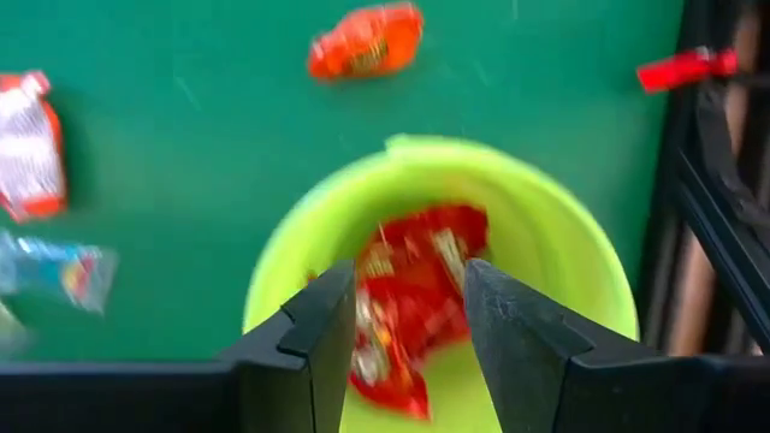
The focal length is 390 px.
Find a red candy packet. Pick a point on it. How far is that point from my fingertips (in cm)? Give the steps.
Where the fingertips would meet: pixel (421, 280), depth: about 10.9 cm
Red candy packet: pixel (415, 254), depth: about 22.9 cm
Ahead = object depth - fingertip depth = 22.9 - 10.9 = 12.0 cm
Right of the fingertips: about 0.8 cm
Down from the fingertips: about 0.5 cm
Total distance = sqrt(ahead^2 + right^2 + down^2) = sqrt(12.0^2 + 0.8^2 + 0.5^2) = 12.0 cm
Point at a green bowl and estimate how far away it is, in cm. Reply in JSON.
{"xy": [549, 242], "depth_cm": 17.4}
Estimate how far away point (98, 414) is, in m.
0.04
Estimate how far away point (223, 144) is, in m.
0.25
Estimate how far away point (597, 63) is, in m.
0.25
